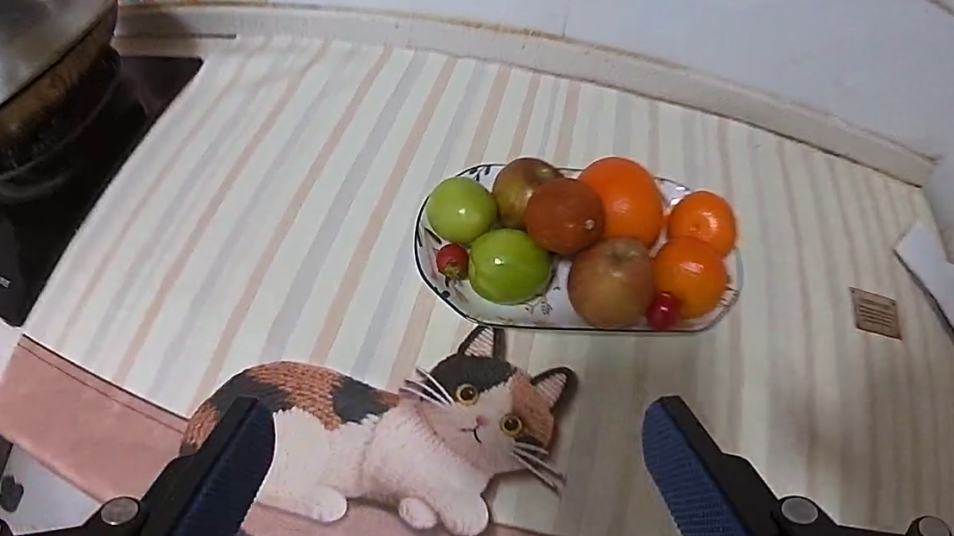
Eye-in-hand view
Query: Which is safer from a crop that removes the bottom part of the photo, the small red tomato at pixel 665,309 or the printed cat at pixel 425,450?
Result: the small red tomato
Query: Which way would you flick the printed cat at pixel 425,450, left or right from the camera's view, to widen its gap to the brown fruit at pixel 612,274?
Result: left
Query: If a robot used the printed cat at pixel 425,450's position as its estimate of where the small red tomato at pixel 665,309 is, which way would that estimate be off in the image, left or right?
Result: left
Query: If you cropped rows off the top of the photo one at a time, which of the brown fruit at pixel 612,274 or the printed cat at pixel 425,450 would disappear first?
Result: the brown fruit
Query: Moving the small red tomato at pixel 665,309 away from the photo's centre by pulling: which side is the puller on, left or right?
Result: right
